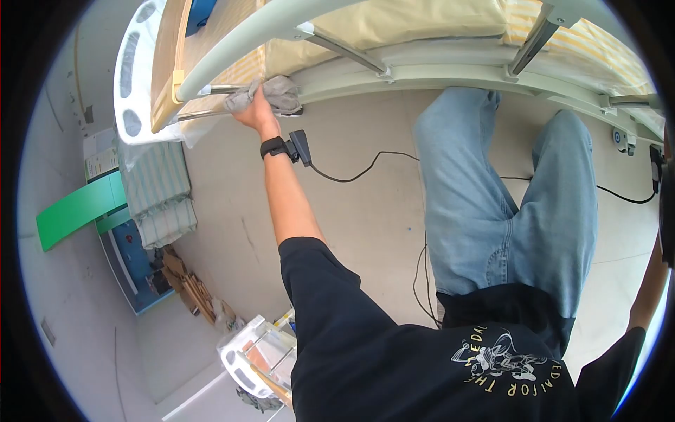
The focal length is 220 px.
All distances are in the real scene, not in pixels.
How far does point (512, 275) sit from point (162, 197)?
10.184 feet

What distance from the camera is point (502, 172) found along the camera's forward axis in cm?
59.6

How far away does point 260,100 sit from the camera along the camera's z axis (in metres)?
0.350

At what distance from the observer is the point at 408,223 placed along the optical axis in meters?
0.943

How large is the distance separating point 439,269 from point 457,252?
0.062 meters

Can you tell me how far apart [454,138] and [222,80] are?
0.628 meters

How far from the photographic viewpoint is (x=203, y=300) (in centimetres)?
387.6

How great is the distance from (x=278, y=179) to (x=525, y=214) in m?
0.425

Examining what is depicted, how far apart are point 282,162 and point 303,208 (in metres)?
0.091

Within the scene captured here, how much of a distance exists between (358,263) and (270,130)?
0.968 m

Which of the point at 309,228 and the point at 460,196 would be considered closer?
the point at 309,228

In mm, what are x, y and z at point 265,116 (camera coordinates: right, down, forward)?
(-154, -182, 353)

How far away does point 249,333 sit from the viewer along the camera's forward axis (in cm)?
127.1

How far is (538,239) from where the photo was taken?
258mm

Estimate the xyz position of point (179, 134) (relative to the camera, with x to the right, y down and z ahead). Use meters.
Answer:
(-0.817, -0.390, 0.757)

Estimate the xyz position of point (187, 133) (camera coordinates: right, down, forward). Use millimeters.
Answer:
(-719, -362, 725)

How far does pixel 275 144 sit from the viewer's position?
34.0 centimetres

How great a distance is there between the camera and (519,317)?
263 mm

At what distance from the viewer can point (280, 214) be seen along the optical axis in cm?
30.2
